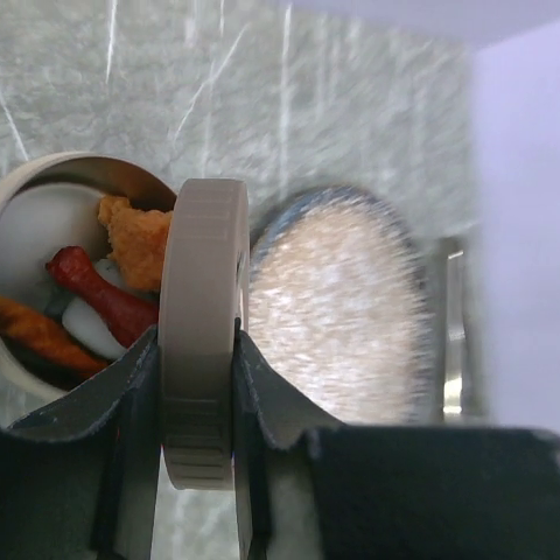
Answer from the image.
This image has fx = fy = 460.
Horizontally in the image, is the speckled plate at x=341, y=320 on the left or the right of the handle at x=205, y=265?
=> right
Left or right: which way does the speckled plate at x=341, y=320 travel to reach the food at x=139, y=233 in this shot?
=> left
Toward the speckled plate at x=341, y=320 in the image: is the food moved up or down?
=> down
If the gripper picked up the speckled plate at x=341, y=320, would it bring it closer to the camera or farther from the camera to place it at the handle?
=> closer
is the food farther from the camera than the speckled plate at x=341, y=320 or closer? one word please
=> closer
